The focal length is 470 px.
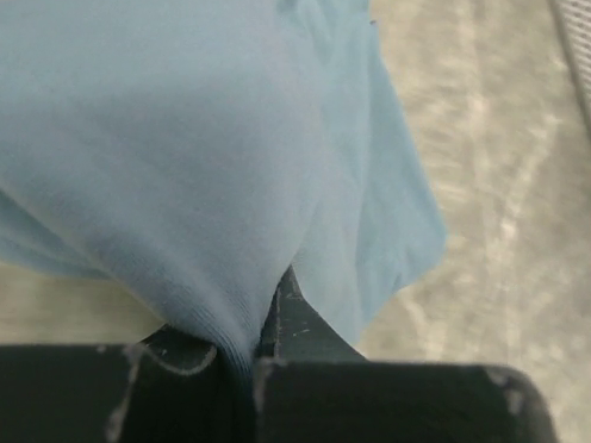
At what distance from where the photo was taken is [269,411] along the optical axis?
0.032m

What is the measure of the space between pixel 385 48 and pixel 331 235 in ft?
0.575

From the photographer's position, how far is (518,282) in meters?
0.444

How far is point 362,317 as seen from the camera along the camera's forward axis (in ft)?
1.061

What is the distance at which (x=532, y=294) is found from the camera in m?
0.454

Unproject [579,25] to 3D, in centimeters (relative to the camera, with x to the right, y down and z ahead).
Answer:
(29.7, -20.5, 48.7)

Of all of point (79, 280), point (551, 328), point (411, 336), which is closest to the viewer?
point (79, 280)

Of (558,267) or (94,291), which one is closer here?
(94,291)

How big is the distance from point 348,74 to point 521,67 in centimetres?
24.7

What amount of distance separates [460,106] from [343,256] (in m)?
0.206

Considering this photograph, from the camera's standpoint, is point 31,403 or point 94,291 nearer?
point 31,403

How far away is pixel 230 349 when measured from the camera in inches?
3.15

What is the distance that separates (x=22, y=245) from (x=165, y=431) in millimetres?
210

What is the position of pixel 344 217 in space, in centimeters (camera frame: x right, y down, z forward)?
(3.1, -0.3, 30.0)

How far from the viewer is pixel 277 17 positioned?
11.19 inches

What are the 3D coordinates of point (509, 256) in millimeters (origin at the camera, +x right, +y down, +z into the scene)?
(199, 33, 438)

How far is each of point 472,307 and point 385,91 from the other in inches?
7.94

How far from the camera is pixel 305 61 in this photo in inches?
11.46

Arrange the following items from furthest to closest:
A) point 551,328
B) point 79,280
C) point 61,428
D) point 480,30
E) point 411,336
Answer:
point 551,328 > point 480,30 > point 411,336 > point 79,280 > point 61,428

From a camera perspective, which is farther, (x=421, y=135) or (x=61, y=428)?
(x=421, y=135)

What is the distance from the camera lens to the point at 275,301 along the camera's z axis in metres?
0.104

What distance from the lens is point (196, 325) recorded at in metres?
0.089

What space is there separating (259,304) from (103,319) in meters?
0.178
